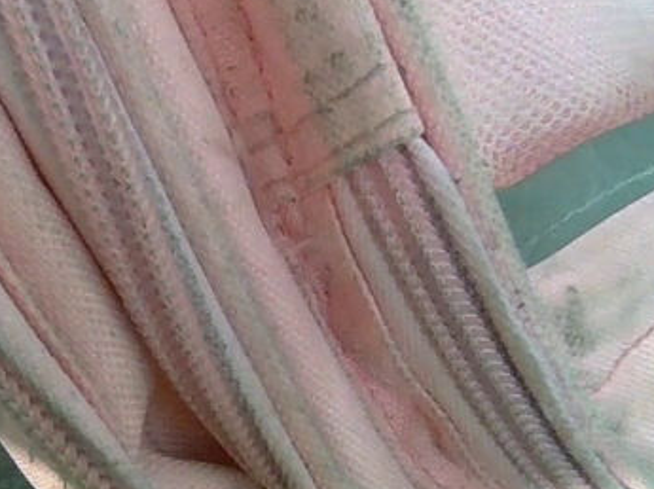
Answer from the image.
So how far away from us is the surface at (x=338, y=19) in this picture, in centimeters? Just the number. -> 8.7
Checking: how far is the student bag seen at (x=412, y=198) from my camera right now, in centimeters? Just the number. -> 9.1
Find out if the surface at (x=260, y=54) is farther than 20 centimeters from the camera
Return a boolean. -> False
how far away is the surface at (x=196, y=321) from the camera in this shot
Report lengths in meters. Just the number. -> 0.079
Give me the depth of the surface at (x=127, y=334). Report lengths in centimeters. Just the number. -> 7.9
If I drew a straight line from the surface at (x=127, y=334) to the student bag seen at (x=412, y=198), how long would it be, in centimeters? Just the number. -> 3.7
